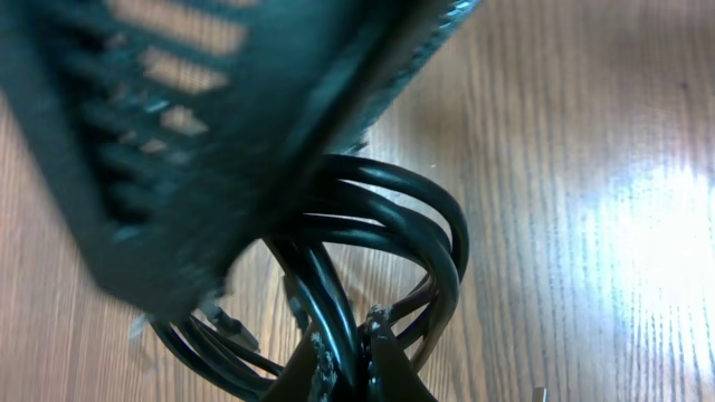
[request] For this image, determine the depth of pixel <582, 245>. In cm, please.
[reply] 26.5
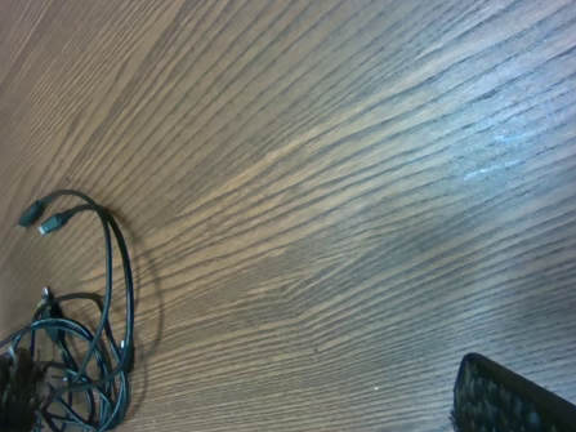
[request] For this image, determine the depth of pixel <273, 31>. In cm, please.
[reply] 23.3
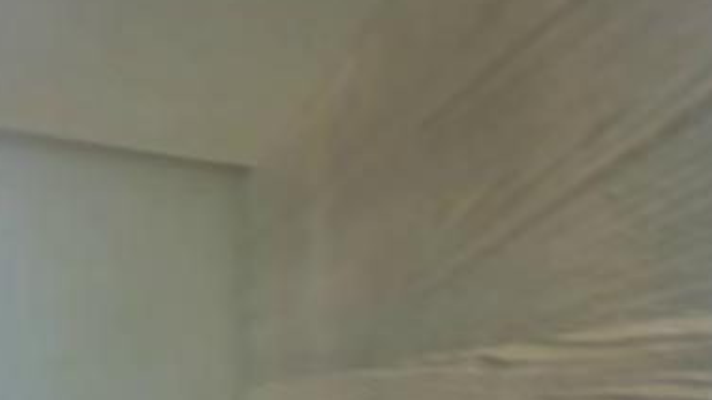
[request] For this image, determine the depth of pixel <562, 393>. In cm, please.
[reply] 36.2
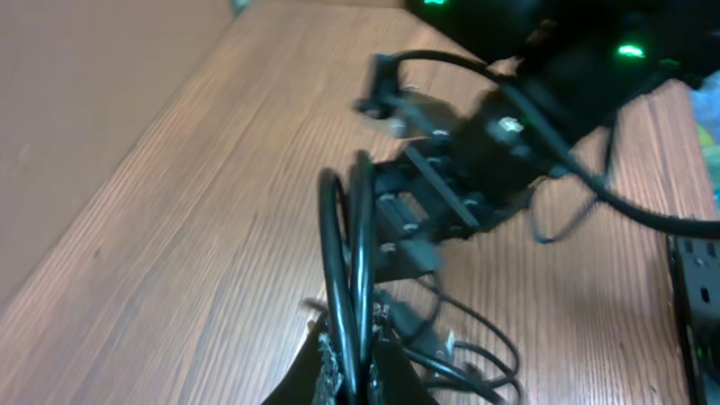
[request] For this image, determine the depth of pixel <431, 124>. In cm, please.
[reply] 23.0
